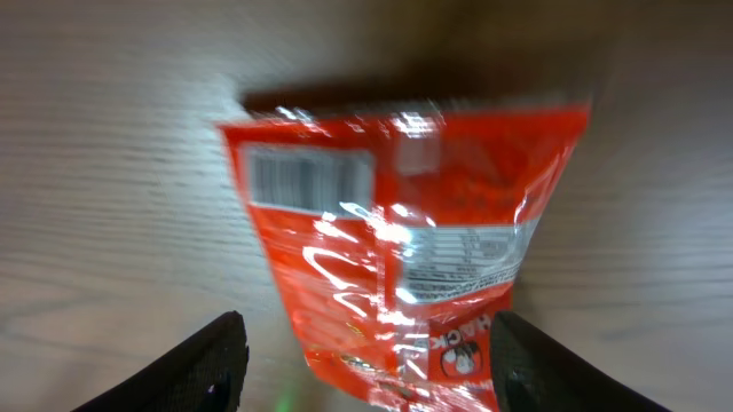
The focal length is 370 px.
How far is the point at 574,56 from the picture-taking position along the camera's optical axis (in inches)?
4.28

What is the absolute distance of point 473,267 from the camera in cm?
11.8

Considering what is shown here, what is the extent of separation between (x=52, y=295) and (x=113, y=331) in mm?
39

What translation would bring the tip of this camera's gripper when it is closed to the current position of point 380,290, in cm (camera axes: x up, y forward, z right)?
(0.5, 3.5, 0.6)

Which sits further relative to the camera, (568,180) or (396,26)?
(568,180)

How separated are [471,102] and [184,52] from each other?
0.309 ft

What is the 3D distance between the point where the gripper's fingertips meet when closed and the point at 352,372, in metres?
0.090

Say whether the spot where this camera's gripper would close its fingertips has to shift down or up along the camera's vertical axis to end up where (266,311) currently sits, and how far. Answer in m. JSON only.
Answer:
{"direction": "down", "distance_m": 0.022}

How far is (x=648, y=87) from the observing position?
0.366 ft

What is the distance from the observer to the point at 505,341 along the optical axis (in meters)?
0.085

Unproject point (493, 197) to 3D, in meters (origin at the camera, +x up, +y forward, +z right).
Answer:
(0.002, 0.104, 0.036)

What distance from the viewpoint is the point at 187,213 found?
0.161 m

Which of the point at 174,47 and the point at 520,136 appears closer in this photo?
the point at 520,136

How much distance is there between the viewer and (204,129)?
0.446 feet

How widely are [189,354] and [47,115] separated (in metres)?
0.128

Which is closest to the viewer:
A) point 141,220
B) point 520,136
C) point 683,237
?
point 520,136

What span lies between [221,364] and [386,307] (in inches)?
2.69

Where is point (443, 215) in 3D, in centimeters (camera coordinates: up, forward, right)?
(-0.3, 10.8, 2.3)

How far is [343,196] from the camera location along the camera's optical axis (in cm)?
11.0

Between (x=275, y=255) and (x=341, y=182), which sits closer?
(x=341, y=182)

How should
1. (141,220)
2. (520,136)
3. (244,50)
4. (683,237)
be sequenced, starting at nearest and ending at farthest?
(520,136)
(244,50)
(683,237)
(141,220)

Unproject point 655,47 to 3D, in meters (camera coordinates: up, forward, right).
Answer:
(0.045, 0.105, 0.083)

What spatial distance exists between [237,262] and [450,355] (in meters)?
0.104

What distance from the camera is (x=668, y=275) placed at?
0.153 meters

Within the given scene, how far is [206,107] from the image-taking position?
5.14 inches

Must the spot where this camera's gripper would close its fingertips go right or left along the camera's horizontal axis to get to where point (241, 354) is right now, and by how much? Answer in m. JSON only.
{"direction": "left", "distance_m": 0.030}
